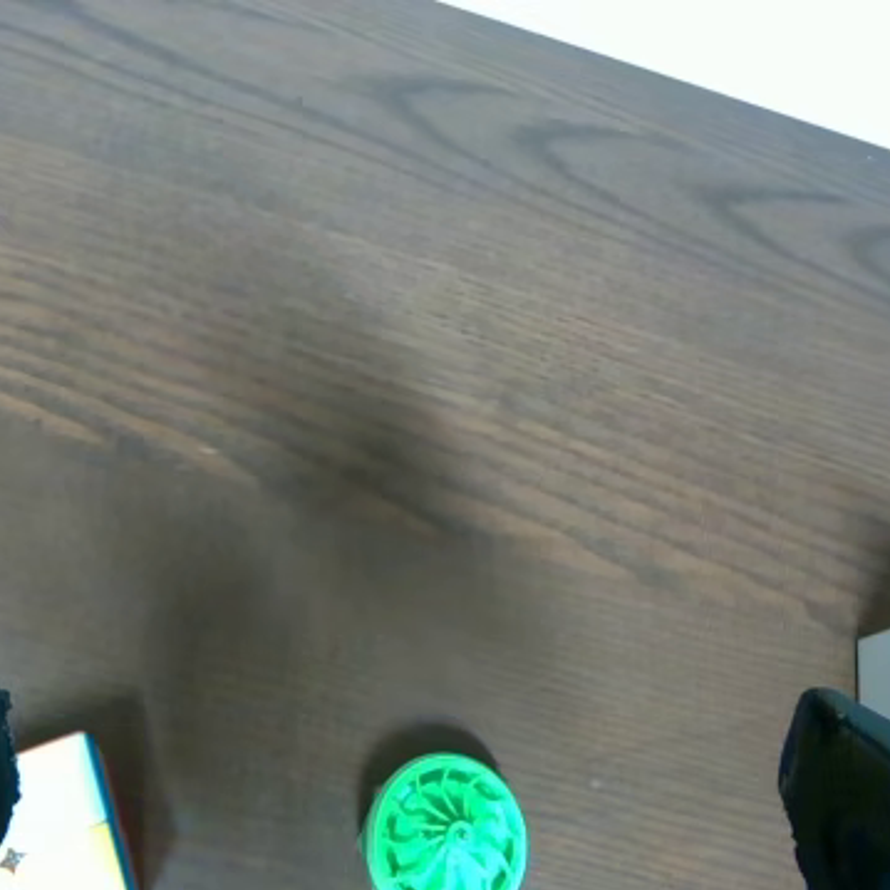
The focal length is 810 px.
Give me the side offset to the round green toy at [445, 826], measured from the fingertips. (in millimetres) 18 mm to the right to line up with the round green toy at [445, 826].
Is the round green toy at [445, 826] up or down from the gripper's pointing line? In the gripper's own frame, pointing straight at the round green toy at [445, 826] requires the gripper to move down.
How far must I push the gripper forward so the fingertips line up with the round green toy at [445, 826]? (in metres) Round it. About 0.10 m along the axis.
